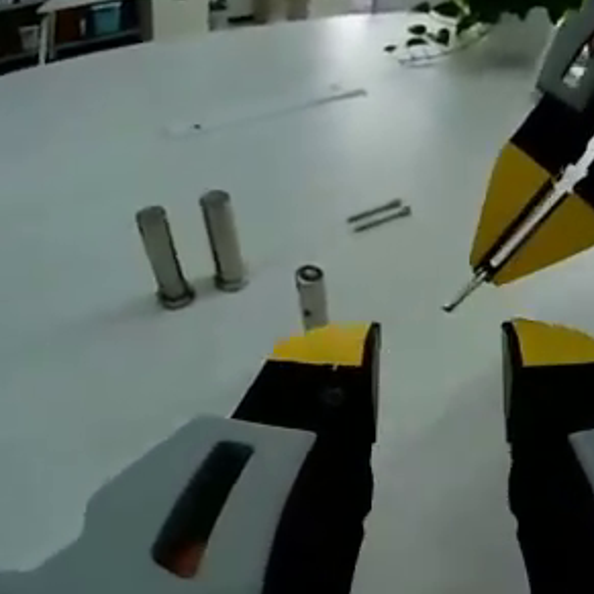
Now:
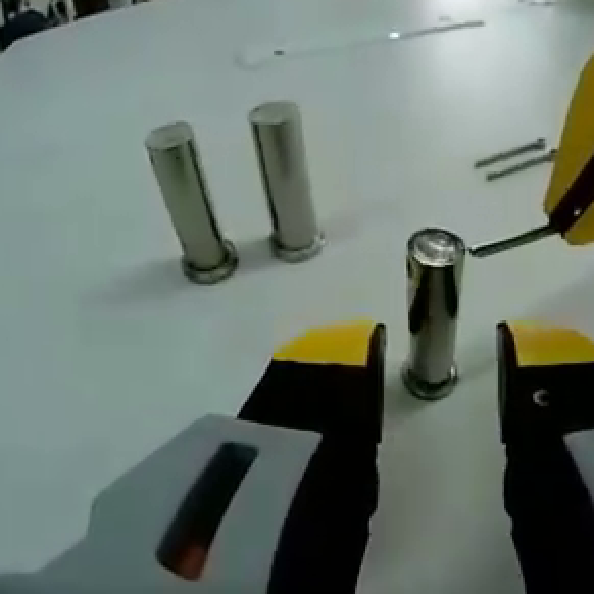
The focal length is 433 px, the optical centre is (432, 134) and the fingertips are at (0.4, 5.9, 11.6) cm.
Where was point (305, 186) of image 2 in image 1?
[235, 242]
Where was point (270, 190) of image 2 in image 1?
[214, 246]
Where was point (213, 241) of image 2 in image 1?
[178, 280]
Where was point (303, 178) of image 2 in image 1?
[234, 237]
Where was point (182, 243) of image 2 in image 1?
[158, 281]
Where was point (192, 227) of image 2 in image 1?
[165, 272]
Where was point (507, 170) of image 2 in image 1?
[371, 224]
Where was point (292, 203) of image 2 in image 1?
[228, 253]
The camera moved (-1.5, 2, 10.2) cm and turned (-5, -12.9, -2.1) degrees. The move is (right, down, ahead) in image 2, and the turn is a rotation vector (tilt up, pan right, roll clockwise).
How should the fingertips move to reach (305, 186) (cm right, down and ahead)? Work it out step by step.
Match in image 1: (235, 242)
Lens distortion: too large to triangulate
Estimated depth: about 16.5 cm
Right of the camera: about -5.0 cm
Down from the camera: about 2.1 cm
Offset = (right, down, depth) - fingertips = (-5.0, 2.1, 16.5) - (0.4, 5.9, 11.6) = (-5.4, -3.8, 4.9) cm
Between the fingers? no
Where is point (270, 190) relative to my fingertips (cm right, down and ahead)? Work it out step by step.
Match in image 1: (214, 246)
Lens distortion: too large to triangulate
Estimated depth: about 15.9 cm
Right of the camera: about -6.3 cm
Down from the camera: about 2.2 cm
Offset = (right, down, depth) - fingertips = (-6.3, 2.2, 15.9) - (0.4, 5.9, 11.6) = (-6.7, -3.7, 4.3) cm
Between the fingers? no
